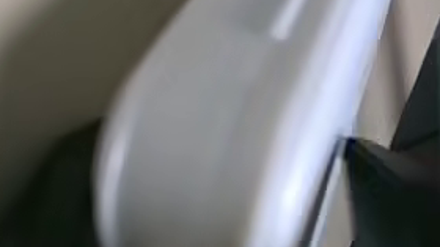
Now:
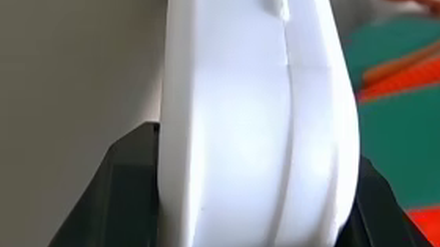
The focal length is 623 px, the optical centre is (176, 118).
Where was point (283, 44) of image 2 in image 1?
moved
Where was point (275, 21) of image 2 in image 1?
moved
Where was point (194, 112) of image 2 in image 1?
moved
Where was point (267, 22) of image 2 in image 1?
moved
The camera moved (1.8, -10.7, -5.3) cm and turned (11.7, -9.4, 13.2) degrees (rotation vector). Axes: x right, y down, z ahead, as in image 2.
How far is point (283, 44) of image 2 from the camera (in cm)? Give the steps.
In image 1: it moved, so can't triangulate
Depth ≈ 9.8 cm
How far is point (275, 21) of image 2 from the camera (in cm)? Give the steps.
In image 1: it moved, so can't triangulate
Depth ≈ 10.1 cm
